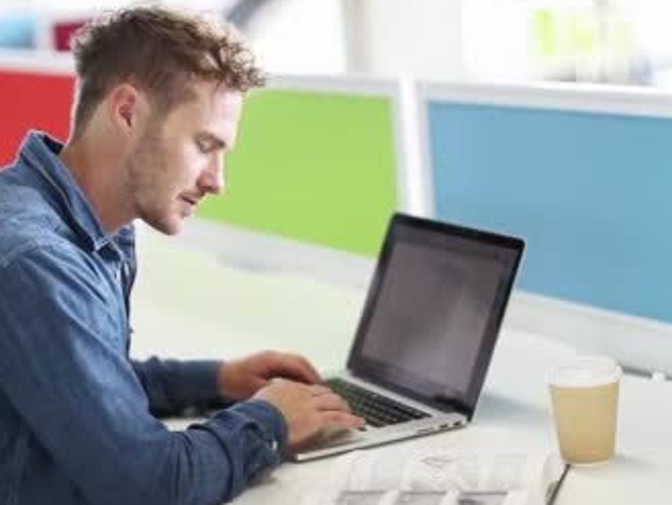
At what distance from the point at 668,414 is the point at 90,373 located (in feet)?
2.47

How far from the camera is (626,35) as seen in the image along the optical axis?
1143cm

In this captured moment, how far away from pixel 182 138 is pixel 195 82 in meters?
0.06

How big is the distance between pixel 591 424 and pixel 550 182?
0.66 metres

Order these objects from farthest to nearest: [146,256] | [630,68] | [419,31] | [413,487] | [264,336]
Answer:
1. [630,68]
2. [419,31]
3. [146,256]
4. [264,336]
5. [413,487]

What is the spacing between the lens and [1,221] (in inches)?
69.1

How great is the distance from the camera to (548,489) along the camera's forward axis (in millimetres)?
1749

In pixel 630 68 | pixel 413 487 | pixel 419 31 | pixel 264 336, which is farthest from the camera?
pixel 630 68

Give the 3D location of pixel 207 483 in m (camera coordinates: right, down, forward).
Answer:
(-0.14, 0.24, 1.76)

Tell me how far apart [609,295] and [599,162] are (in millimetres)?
191

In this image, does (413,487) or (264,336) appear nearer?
(413,487)

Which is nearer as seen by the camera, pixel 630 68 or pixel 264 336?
pixel 264 336

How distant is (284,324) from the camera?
269 cm

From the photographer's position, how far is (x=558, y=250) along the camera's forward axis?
2.44m

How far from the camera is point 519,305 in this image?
2535 millimetres

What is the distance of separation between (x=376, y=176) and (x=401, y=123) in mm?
131

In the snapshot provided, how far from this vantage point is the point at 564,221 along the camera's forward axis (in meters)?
2.43

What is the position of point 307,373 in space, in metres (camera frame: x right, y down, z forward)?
(-0.04, 0.16, 2.19)

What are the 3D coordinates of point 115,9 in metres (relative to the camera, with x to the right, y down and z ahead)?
(-0.25, -0.28, 1.89)

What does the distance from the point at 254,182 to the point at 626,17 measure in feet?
28.2

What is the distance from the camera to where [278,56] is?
8.73 m

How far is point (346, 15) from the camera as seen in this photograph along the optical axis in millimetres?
10639

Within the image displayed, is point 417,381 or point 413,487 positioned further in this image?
point 417,381
